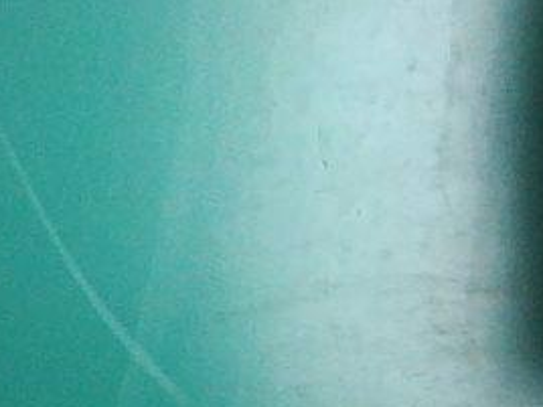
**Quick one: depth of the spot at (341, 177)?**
25.1 centimeters

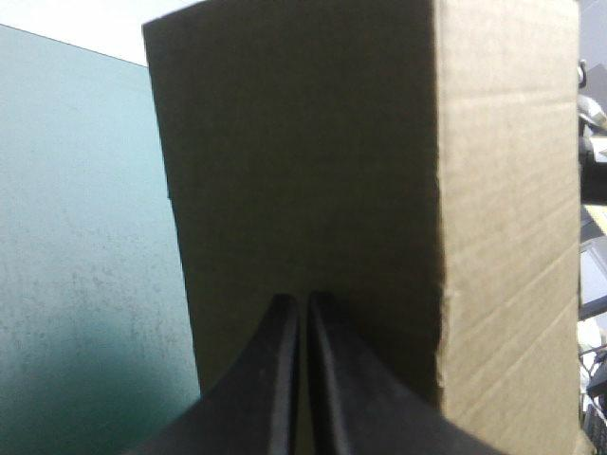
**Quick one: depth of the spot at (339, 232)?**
11.5 centimeters

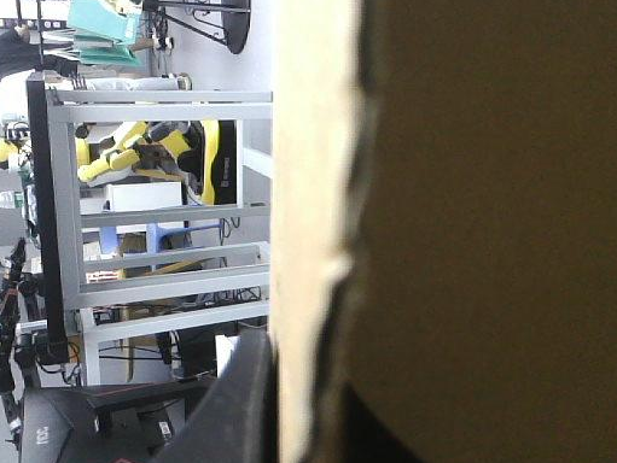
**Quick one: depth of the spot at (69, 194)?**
178.4 centimeters

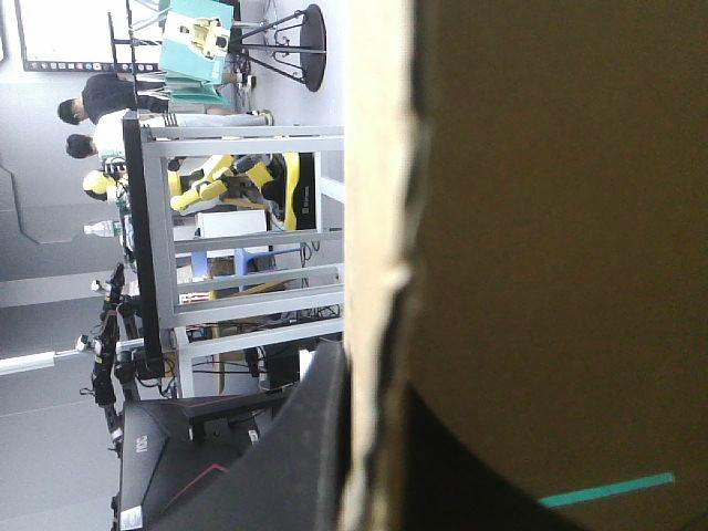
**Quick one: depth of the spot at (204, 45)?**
314.7 centimeters

